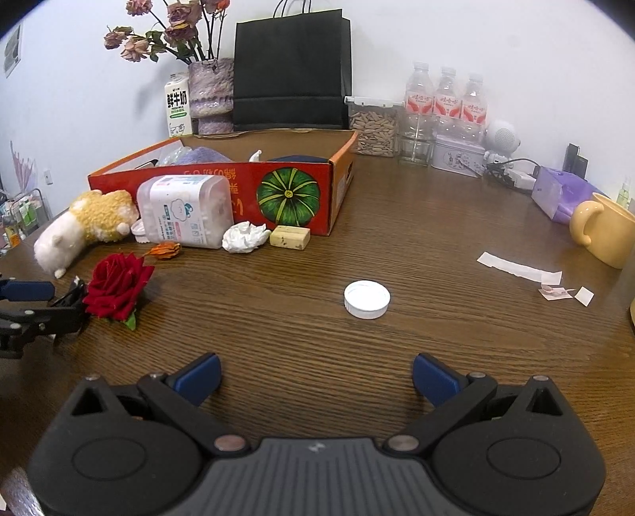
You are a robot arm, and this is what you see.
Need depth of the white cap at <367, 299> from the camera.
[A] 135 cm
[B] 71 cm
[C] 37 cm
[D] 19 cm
[D]
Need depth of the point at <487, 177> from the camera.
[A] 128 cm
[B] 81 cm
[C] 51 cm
[C]
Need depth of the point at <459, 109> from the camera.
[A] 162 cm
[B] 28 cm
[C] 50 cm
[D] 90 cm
[C]
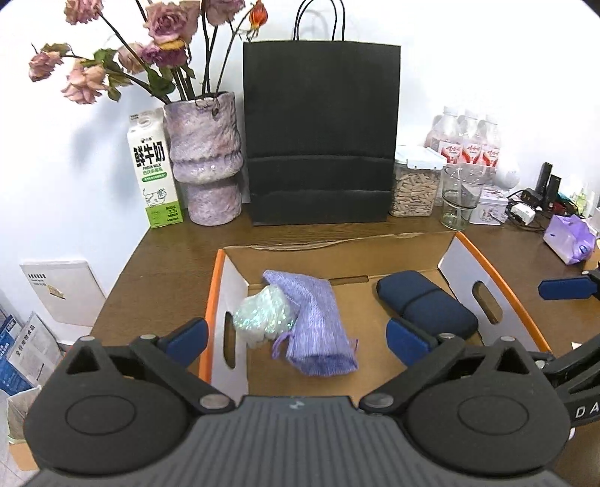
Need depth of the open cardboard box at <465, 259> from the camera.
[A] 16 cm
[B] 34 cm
[B]
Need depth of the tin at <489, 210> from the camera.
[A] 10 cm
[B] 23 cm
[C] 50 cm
[C]
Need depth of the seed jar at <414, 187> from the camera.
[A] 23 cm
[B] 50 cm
[B]
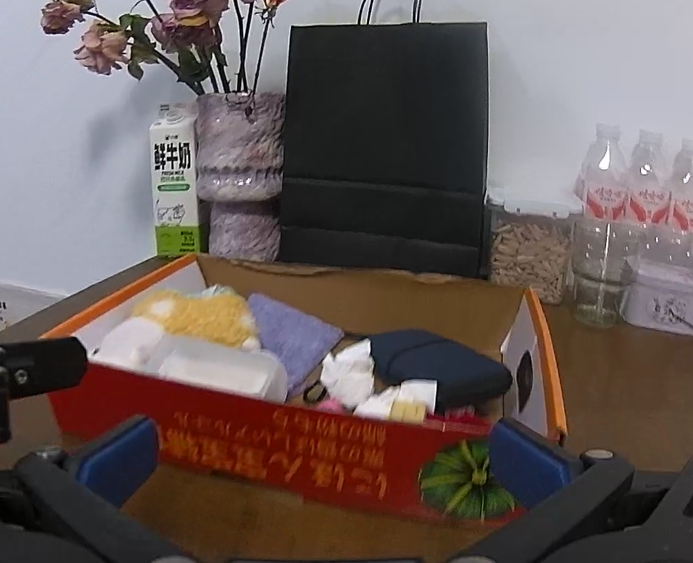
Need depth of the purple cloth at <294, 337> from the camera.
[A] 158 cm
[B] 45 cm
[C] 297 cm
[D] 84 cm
[B]
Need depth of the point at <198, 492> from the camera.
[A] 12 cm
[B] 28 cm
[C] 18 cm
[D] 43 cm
[B]
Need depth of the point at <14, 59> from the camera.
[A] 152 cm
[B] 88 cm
[B]
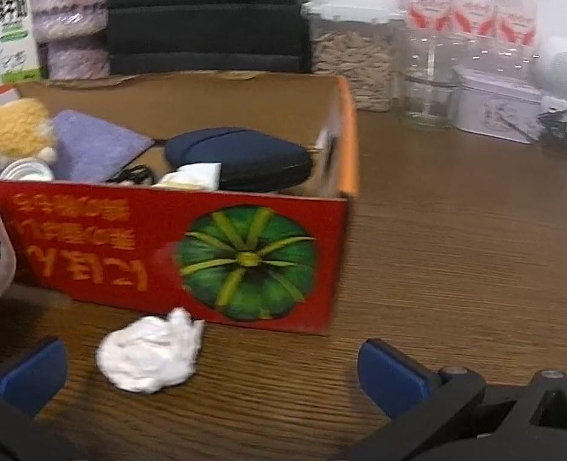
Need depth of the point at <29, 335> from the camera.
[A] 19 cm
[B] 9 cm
[A]
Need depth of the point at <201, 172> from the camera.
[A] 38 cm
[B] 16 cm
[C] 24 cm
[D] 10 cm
[C]
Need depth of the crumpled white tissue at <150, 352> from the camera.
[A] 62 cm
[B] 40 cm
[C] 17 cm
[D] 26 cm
[C]
